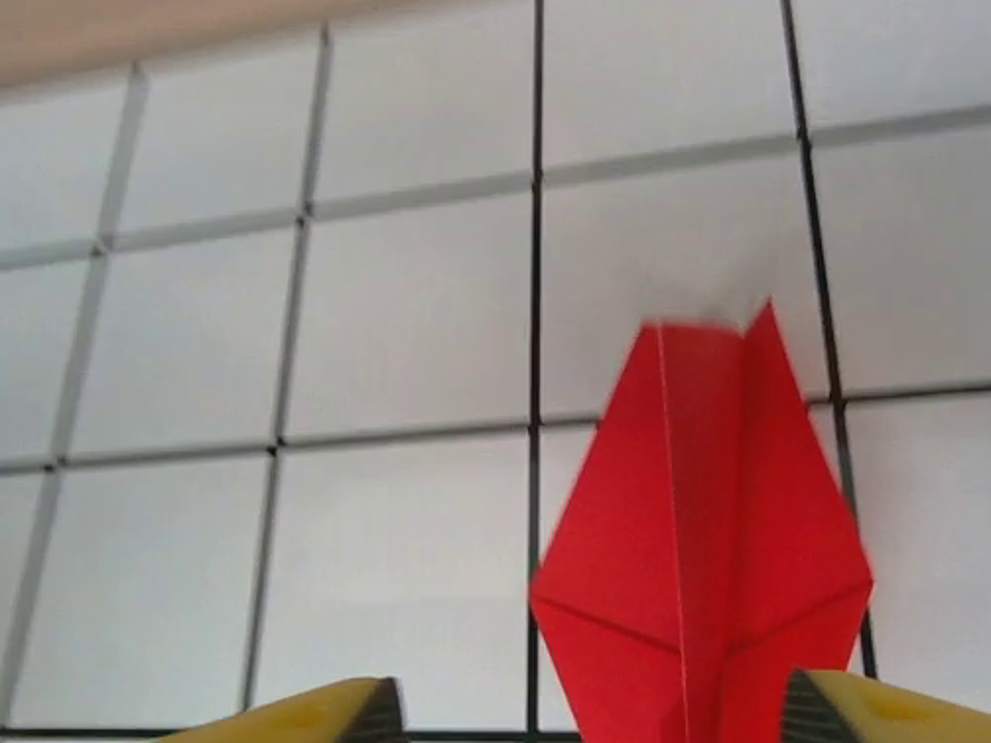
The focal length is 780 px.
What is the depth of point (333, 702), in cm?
8.1
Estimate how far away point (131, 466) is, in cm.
30.1
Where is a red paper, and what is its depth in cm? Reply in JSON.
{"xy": [706, 572], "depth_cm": 22.5}
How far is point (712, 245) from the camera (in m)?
0.274
